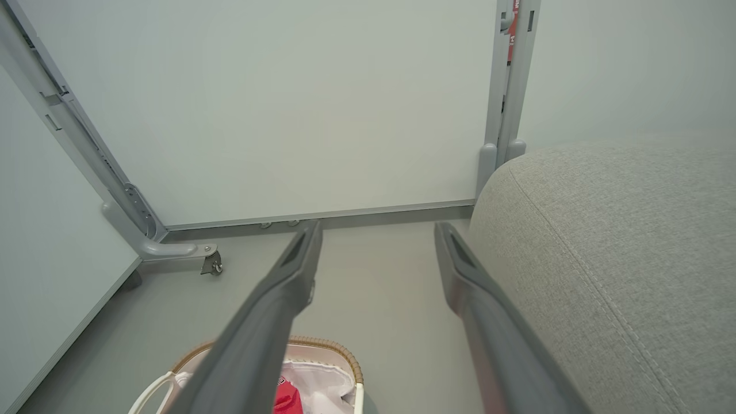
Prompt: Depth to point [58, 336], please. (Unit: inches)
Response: 21.0 in

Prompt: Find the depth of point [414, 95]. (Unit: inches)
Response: 24.2 in

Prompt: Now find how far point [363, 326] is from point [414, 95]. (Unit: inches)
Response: 20.0 in

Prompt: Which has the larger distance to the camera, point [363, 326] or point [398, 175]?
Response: Point [398, 175]

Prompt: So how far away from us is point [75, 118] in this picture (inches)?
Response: 25.1 in

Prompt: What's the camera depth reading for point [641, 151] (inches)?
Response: 13.1 in

